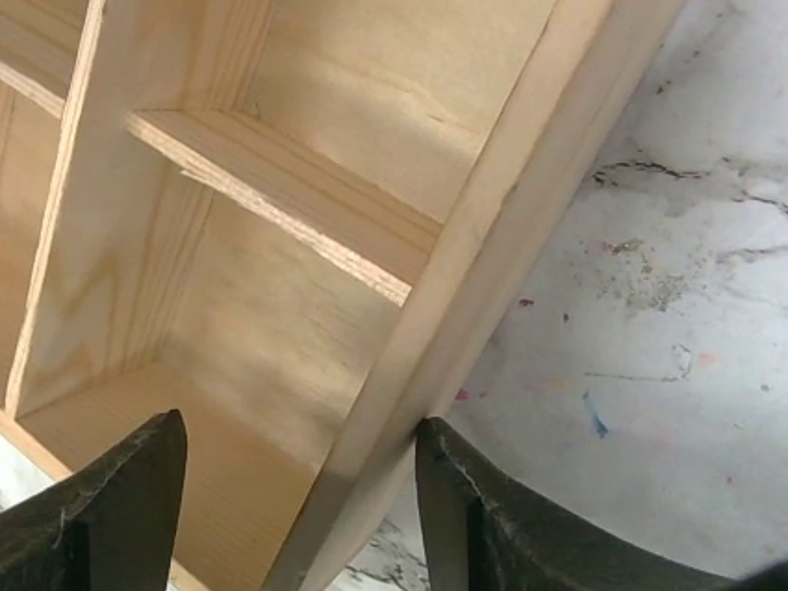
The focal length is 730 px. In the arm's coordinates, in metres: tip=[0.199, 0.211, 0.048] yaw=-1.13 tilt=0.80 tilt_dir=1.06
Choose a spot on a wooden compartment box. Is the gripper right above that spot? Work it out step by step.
Wooden compartment box: at (227, 156)
Spot straight below the gripper: (364, 393)
Gap right in the picture ≈ -0.013 m
Gap up in the picture ≈ 0.055 m
Picture right, in the arm's axes = (cos(yaw), sin(yaw)) = (cos(-1.13), sin(-1.13)) = (0.427, -0.904)
Picture up, in the arm's axes = (-sin(yaw), cos(yaw)) = (0.904, 0.427)
Move = gap right × picture right + gap up × picture up = -0.013 × (0.427, -0.904) + 0.055 × (0.904, 0.427) = (0.044, 0.035) m
New position = tip + move = (0.199, 0.211) + (0.044, 0.035) = (0.243, 0.246) m
Length of the move = √(0.044² + 0.035²) = 0.056 m
Lined up (within 0.02 m)? 0.056 ≥ 0.02, so no
